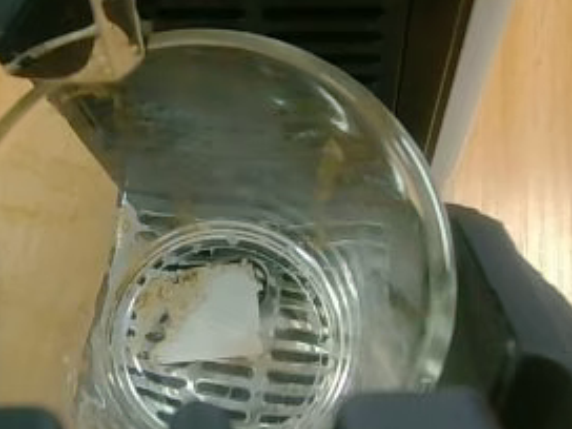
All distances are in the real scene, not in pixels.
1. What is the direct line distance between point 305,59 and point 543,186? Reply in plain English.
Taking depth into account, point 305,59 and point 543,186 are 12.2 centimetres apart.
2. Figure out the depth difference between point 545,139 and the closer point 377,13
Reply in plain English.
The depth of point 545,139 minus the depth of point 377,13 comes out to 10.5 centimetres.
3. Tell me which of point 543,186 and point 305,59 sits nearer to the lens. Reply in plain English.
Comparing point 543,186 with point 305,59, the nearer to the camera is point 305,59.
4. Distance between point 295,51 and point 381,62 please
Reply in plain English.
Measured in 3D, the distance from point 295,51 to point 381,62 is 1.7 centimetres.
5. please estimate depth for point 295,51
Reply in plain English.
The distance between the camera and point 295,51 comes out to 10.8 centimetres.
